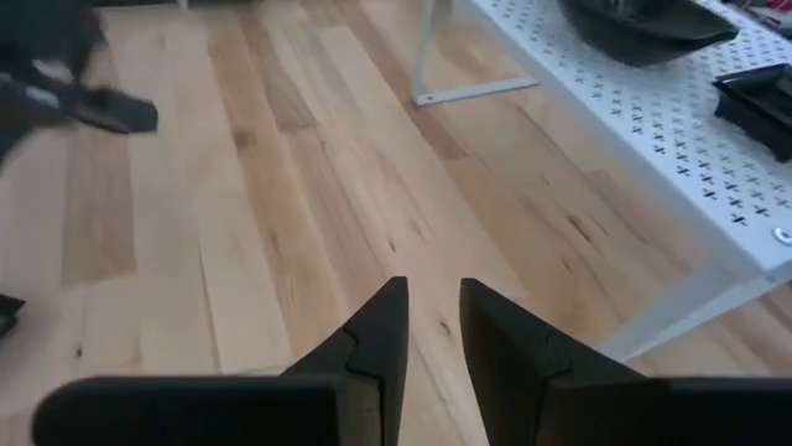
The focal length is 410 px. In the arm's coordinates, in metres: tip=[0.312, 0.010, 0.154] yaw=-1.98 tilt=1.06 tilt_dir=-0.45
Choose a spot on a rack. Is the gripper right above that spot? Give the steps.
Rack: pixel (644, 136)
Spot straight below the gripper: (390, 439)
Error right in the image: about 0.121 m
Error up in the image: about 0.116 m
Image right, in the arm's axes = (cos(yaw), sin(yaw)) = (cos(-1.98), sin(-1.98)) = (-0.398, -0.917)
Image up, in the arm's axes = (-sin(yaw), cos(yaw)) = (0.917, -0.398)
Move = error right * image right + error up * image up = 0.121 * (-0.398, -0.917) + 0.116 * (0.917, -0.398) = (0.058, -0.157) m
Target = tip + move = (0.312, 0.010) + (0.058, -0.157) = (0.370, -0.147) m
Distance to move = sqrt(0.058^2 + (-0.157)^2) = 0.167 m
Lined up (within 0.02 m)? 0.167 >= 0.02, so no
